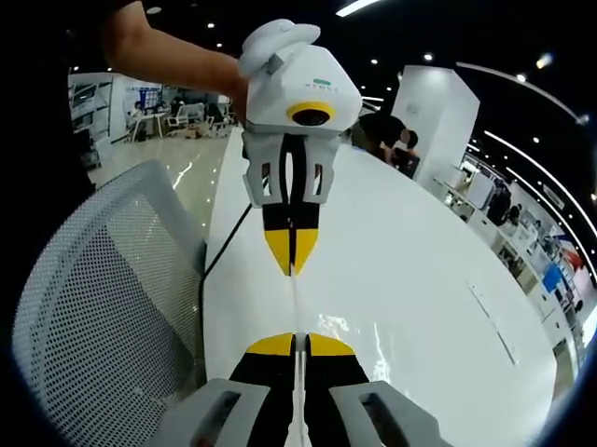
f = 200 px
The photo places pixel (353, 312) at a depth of 25.6 cm.
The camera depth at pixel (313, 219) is 18.0 cm.
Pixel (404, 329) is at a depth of 24.4 cm.
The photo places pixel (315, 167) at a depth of 16.7 cm.
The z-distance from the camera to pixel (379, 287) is 30.5 cm.
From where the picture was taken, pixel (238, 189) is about 46.2 cm away.
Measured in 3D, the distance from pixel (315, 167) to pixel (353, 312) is 19.9 cm.
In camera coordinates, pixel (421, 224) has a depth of 57.2 cm.
